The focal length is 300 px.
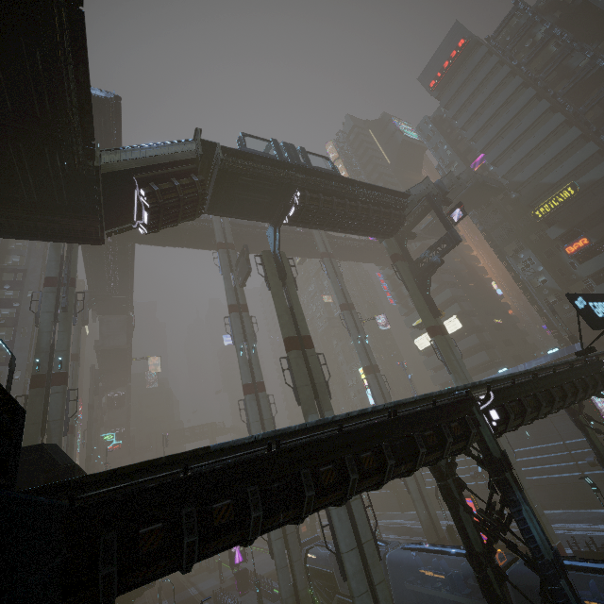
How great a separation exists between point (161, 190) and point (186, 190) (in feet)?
4.91

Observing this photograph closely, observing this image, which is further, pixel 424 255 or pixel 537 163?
pixel 537 163

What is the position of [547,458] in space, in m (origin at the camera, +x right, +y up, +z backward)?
(25.81, -16.40, -31.70)

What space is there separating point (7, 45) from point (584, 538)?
45.1 meters

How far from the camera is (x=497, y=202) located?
1877 inches

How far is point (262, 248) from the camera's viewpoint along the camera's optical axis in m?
47.1

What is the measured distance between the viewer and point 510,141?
4341 cm

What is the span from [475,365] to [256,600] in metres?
43.7

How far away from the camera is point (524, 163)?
1661 inches

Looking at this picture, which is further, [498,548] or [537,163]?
[537,163]

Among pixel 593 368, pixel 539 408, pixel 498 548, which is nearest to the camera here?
pixel 539 408

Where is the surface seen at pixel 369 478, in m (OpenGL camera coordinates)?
(1.86, -4.85, -8.32)

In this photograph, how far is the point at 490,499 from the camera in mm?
10852

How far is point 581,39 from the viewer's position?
41.2 meters

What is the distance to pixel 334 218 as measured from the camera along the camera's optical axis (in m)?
25.4

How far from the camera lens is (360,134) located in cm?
7569

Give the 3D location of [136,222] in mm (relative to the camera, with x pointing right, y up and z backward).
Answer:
(-10198, 4910, -18594)

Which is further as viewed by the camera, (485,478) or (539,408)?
(485,478)

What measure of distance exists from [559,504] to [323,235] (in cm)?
4226

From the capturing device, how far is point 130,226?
19266 millimetres

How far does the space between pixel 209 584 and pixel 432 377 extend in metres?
47.5

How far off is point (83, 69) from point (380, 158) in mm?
71011

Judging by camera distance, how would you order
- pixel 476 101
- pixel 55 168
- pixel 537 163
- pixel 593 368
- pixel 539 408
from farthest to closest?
pixel 476 101 → pixel 537 163 → pixel 593 368 → pixel 55 168 → pixel 539 408
